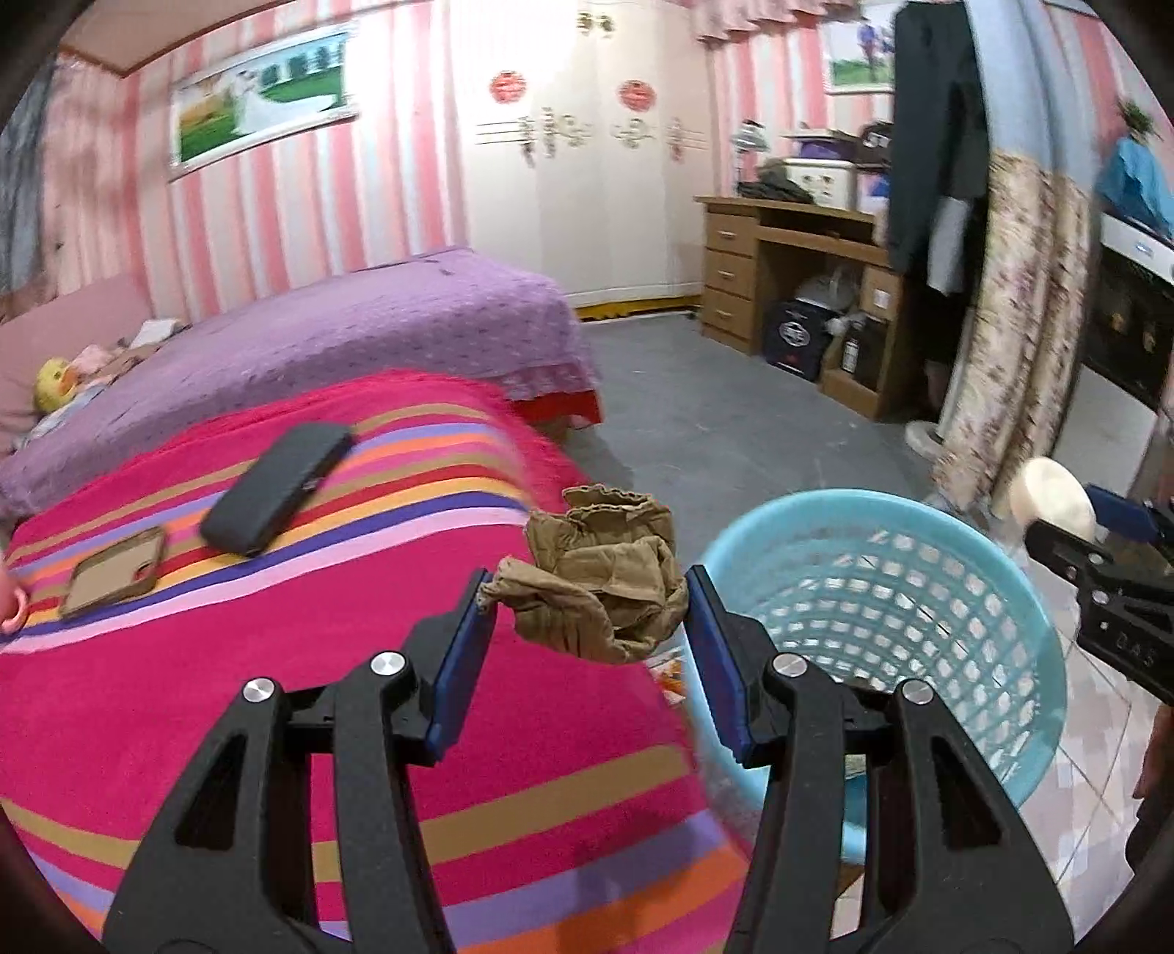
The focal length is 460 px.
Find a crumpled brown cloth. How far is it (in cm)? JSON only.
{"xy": [602, 580], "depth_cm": 11.4}
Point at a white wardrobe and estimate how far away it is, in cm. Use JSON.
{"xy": [588, 184], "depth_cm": 214.0}
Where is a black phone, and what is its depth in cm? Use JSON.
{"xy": [278, 489], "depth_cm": 28.2}
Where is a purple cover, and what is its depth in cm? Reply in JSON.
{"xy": [330, 337], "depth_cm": 87.6}
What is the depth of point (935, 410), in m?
1.332
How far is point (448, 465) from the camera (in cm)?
32.3
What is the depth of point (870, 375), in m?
1.411
